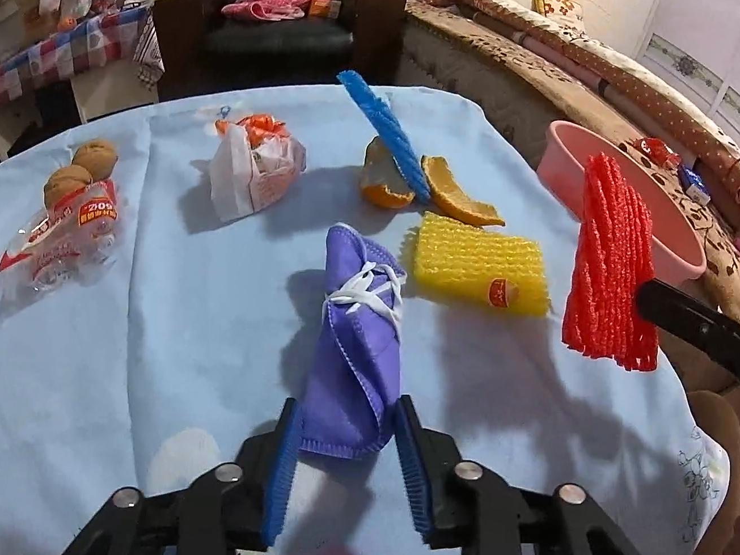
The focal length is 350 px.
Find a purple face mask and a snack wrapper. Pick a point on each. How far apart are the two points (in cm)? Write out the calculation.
Purple face mask: at (354, 379), depth ≈ 12.3 cm
Snack wrapper: at (256, 161), depth ≈ 17.1 cm
Offset in the image plane ≈ 11.9 cm
Depth offset = 17.1 - 12.3 = 4.8 cm
Distance = √(offset in the image plane² + depth offset²) = √(11.9² + 4.8²) = 12.8 cm
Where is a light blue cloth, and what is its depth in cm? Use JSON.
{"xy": [140, 376], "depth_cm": 13.1}
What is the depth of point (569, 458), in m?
0.14
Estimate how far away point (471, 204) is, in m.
0.21
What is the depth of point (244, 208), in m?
0.18
